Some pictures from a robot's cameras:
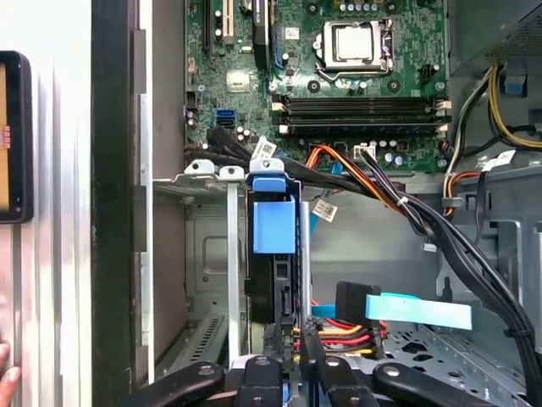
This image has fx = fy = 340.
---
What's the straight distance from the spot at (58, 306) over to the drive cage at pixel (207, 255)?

Approx. 160 mm.

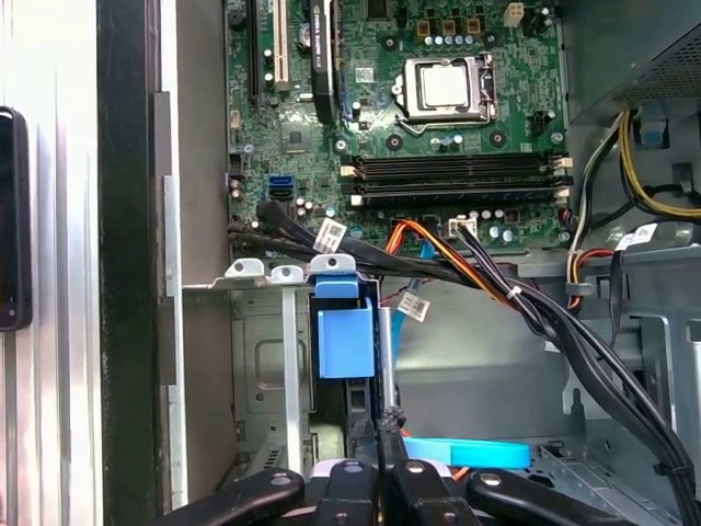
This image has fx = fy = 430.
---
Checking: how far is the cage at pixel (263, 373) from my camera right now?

Approx. 316 mm.

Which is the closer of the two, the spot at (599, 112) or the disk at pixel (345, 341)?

The disk at pixel (345, 341).

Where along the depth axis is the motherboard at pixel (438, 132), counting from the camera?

Approx. 312 mm.

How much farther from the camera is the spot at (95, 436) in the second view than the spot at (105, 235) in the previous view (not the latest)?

168 mm.

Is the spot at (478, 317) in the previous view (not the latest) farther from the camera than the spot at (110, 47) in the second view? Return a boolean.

True

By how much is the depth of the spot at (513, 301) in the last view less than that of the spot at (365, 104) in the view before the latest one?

55 mm.

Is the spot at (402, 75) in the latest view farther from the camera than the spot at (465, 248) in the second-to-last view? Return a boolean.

True

